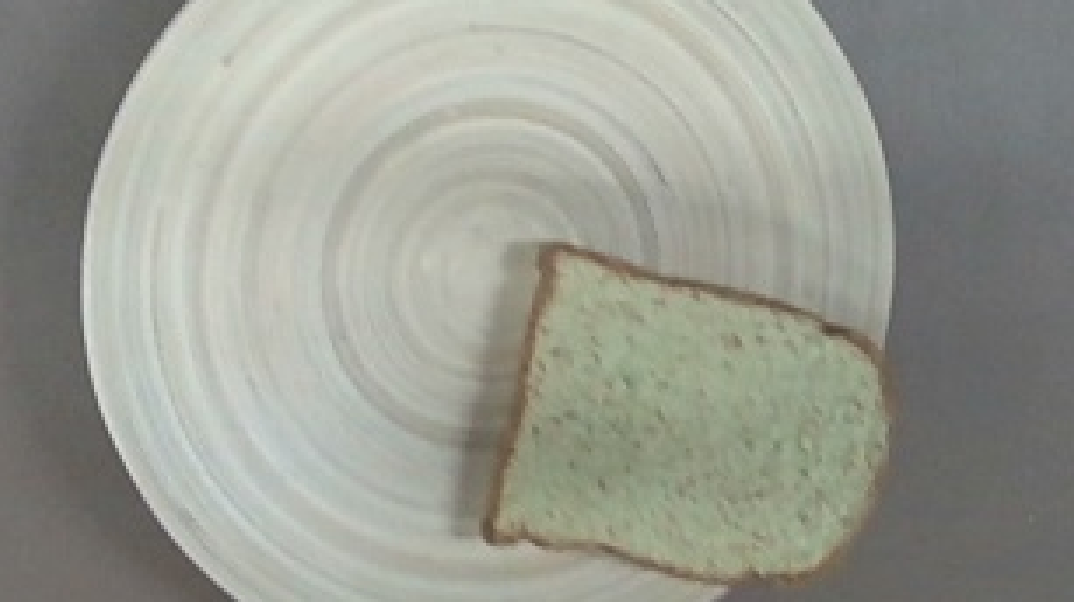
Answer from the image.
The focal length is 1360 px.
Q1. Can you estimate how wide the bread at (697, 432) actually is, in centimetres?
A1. It's about 14.2 cm across.

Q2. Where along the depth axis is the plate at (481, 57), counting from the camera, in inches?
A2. I'd estimate 19.5 in.

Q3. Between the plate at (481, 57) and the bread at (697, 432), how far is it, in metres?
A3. Straight line: 0.162 m.

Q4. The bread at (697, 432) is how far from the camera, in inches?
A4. It's roughly 20.4 in from the lens.

